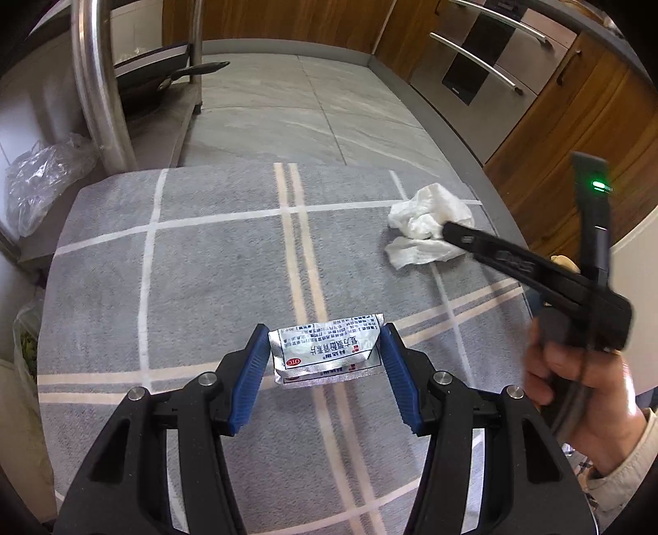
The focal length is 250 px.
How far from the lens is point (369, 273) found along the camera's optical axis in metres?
0.201

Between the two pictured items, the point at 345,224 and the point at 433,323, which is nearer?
the point at 433,323

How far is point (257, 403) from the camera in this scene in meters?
0.138

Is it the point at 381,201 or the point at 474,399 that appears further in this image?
the point at 381,201

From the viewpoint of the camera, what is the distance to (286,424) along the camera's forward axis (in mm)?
136

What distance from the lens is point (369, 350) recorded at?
112 mm

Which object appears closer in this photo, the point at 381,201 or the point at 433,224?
the point at 433,224

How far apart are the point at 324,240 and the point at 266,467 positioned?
17.4cm

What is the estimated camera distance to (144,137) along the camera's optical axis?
36.2 centimetres

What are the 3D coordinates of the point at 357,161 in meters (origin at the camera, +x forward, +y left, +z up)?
(0.630, -0.085, 0.290)

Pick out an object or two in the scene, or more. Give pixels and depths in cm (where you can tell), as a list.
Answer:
- black pan (165, 78)
- silver foil medicine sachet (325, 352): 11.0 cm
- steel rack leg (103, 91)
- grey plaid cloth (206, 268): 16.8 cm
- oven (494, 54)

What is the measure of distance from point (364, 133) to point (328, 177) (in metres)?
0.600

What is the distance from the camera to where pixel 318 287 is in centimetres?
18.5

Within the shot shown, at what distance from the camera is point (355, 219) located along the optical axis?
223 mm

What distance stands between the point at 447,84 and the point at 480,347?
3.125ft

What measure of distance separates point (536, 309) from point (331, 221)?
291 millimetres

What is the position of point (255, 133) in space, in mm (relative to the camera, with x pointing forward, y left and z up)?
(592, 190, 366)

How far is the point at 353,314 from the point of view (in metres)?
0.183
